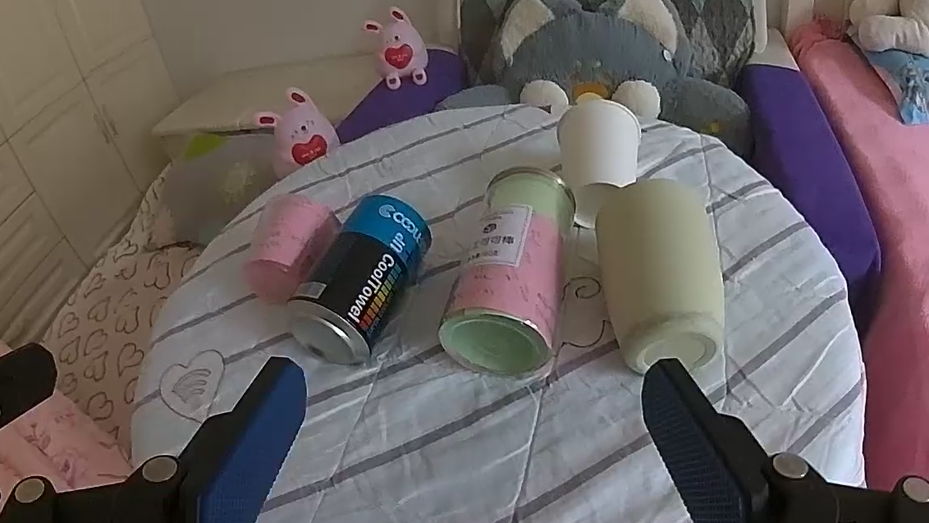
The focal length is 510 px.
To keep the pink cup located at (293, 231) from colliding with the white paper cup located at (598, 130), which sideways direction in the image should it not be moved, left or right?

right

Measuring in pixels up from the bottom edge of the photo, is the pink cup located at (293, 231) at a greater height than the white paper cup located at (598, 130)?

no

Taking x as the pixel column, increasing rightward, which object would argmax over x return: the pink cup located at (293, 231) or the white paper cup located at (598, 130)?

the white paper cup

